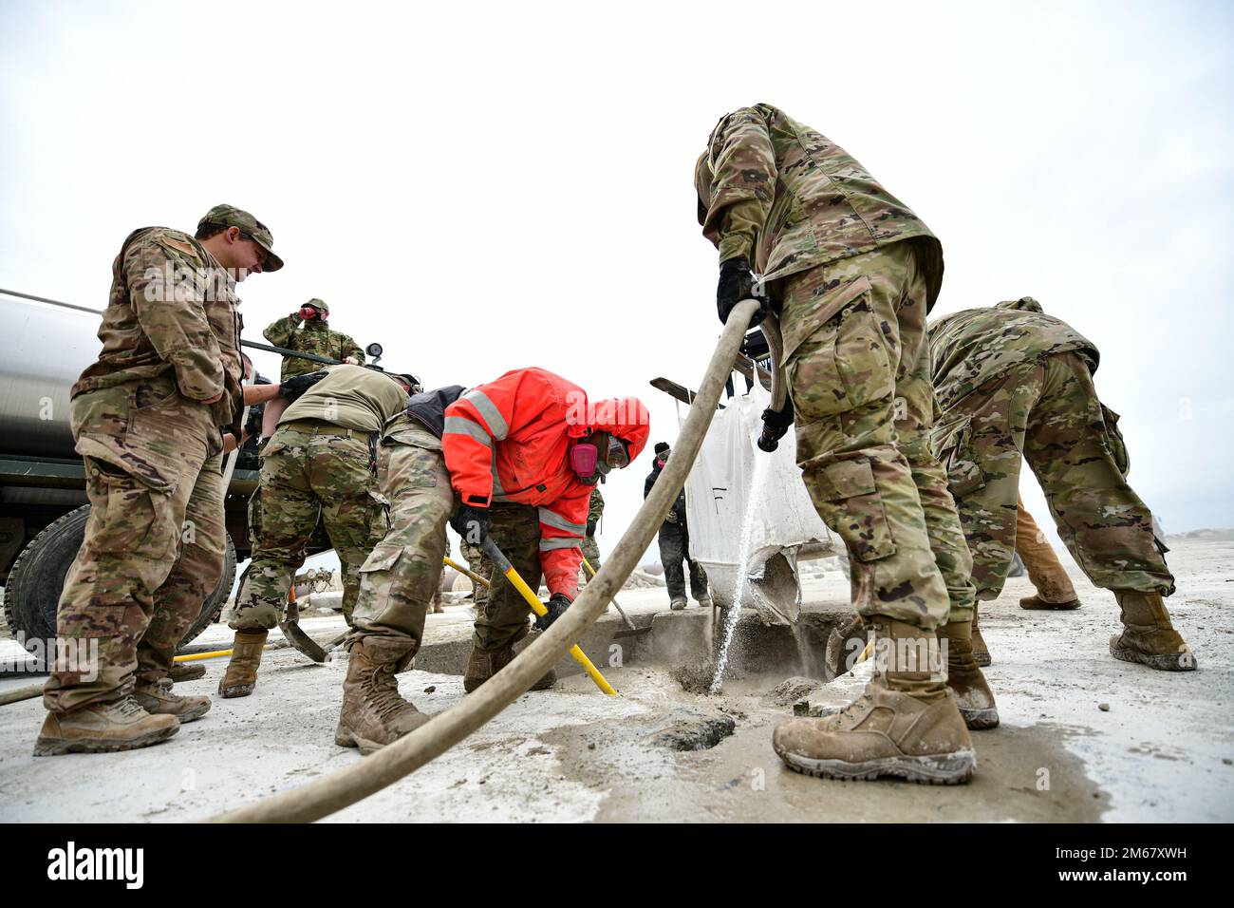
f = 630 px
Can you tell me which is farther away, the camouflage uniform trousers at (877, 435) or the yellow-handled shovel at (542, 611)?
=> The yellow-handled shovel
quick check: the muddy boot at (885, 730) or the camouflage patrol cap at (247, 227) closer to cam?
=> The muddy boot
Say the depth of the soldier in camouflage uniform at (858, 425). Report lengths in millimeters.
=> 1188 mm
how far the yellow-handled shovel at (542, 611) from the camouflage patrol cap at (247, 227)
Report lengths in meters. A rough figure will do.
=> 1.45 m
